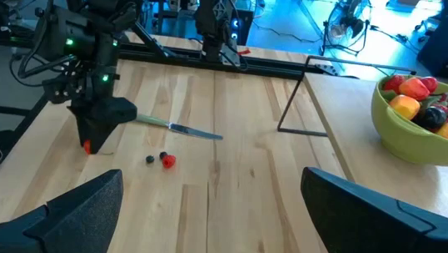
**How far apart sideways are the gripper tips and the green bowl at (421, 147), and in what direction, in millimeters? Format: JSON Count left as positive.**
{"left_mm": -242}

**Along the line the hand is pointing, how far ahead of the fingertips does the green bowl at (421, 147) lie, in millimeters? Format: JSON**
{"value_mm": 179}

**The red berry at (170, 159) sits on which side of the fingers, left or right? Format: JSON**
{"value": "left"}

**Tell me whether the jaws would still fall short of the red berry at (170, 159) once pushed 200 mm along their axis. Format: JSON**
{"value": true}

